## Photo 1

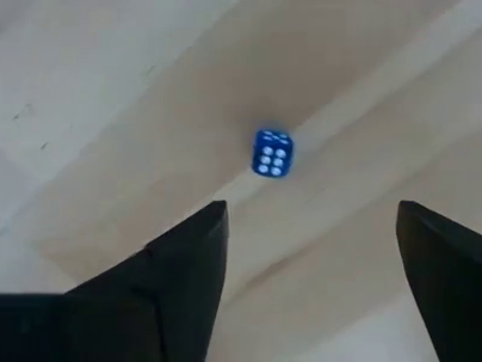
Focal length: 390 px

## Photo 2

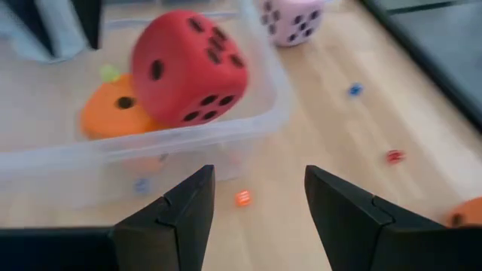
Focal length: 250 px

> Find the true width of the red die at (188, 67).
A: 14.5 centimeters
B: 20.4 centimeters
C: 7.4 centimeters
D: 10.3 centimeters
D
